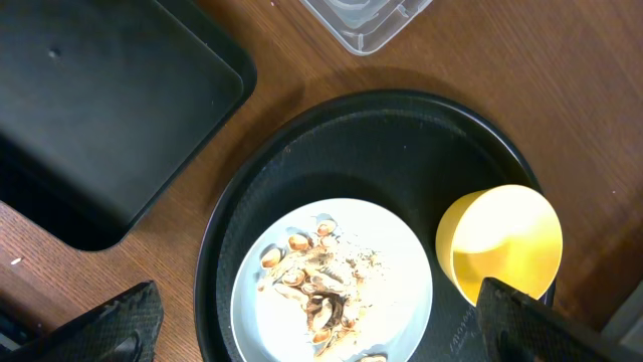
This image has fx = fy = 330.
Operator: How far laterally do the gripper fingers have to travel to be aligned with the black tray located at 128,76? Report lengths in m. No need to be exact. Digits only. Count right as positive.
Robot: -0.16
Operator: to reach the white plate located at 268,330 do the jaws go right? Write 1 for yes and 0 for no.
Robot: 0
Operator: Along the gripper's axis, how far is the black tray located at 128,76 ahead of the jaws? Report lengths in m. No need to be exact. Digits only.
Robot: 0.20
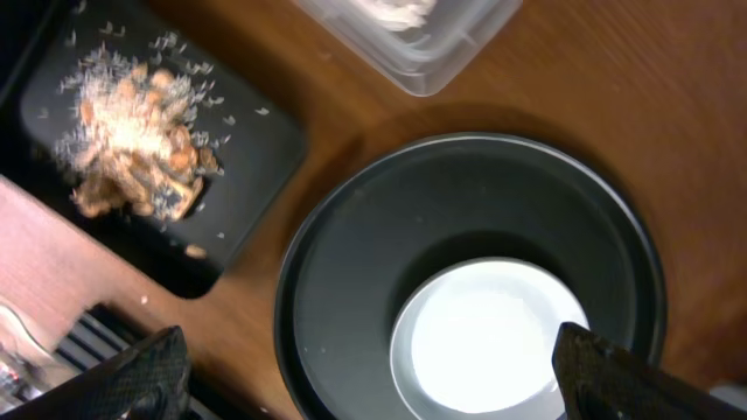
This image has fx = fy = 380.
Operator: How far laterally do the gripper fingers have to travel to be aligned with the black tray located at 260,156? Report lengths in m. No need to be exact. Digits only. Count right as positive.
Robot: -0.10
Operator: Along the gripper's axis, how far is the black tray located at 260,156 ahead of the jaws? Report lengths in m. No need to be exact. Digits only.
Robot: 0.26
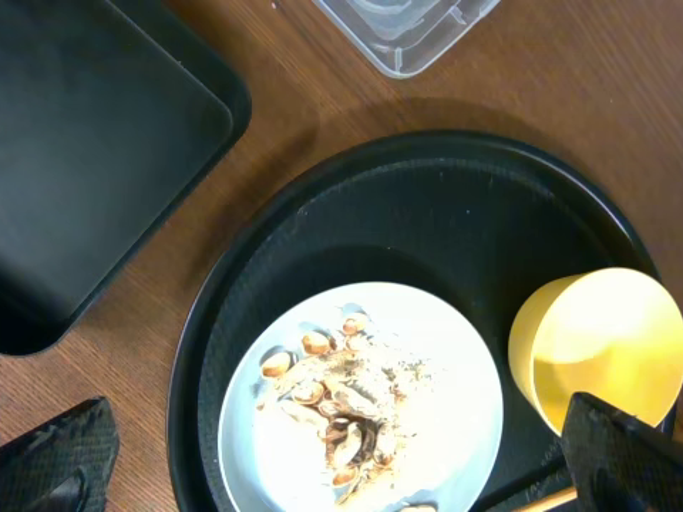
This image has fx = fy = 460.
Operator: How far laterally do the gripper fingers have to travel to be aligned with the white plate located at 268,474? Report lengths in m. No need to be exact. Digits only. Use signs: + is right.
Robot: -0.05
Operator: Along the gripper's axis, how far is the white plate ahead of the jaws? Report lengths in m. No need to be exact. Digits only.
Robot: 0.13
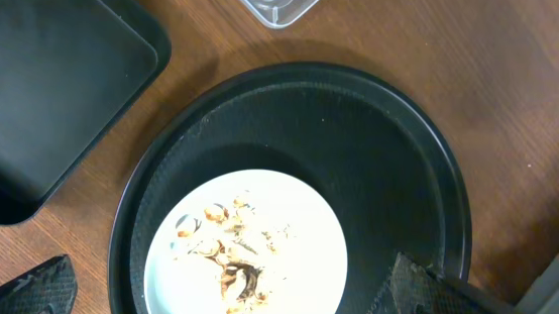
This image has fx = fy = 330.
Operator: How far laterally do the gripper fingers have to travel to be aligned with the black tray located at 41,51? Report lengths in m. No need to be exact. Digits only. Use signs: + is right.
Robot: -0.16
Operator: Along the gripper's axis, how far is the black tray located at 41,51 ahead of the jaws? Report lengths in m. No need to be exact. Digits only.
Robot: 0.20
